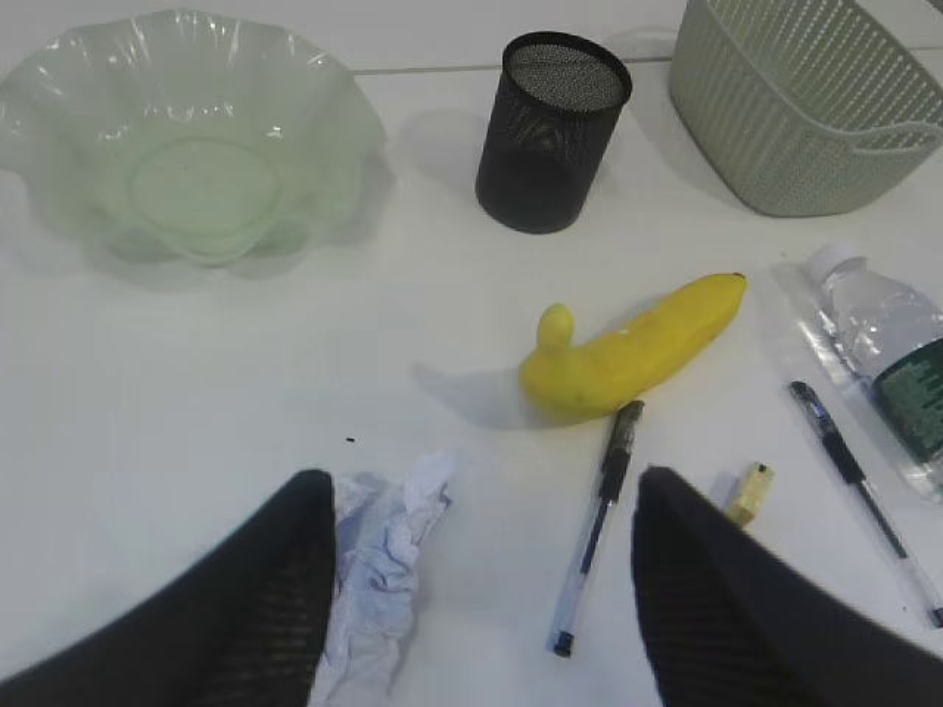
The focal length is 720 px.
After rotating the image 180 degrees, is the banana on the right or left of the bottle seen at (889,327)?
(A) right (B) left
(A) right
In image coordinates where x increases rightward, what sign, negative or positive, does the horizontal displacement from the bottle seen at (889,327) to the banana have?
(A) negative (B) positive
(A) negative
